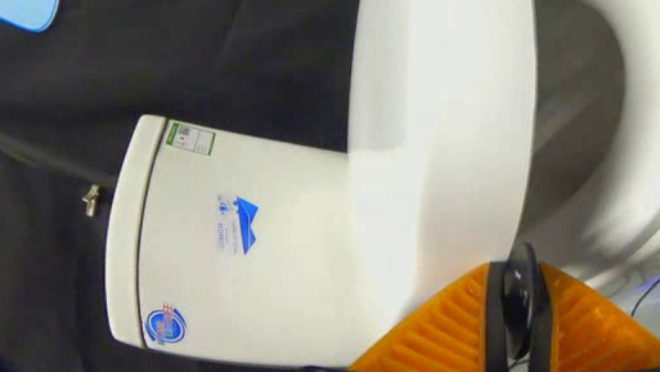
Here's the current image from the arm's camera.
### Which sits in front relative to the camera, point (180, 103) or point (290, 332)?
point (290, 332)

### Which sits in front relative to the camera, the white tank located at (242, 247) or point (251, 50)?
the white tank located at (242, 247)

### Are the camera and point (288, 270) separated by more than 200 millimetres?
yes

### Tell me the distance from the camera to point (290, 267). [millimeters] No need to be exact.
452 millimetres

